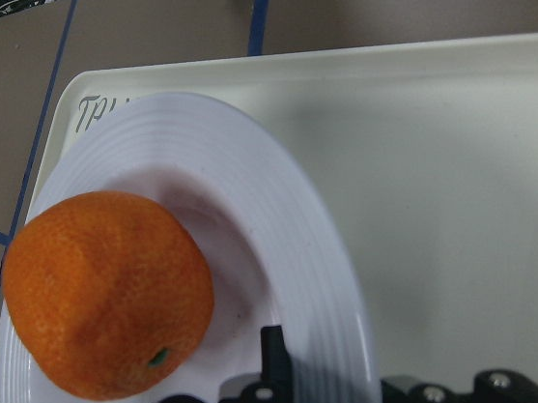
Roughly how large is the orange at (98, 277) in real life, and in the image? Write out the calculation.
Physical span: about 7.3 cm
Opposite edges: (51, 206), (164, 376)
Span in pixels = sqrt((164 - 51)^2 + (376 - 206)^2) = 204 px
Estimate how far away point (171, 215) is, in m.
0.171
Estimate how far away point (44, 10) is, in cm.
45.2
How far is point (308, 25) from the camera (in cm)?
24.4
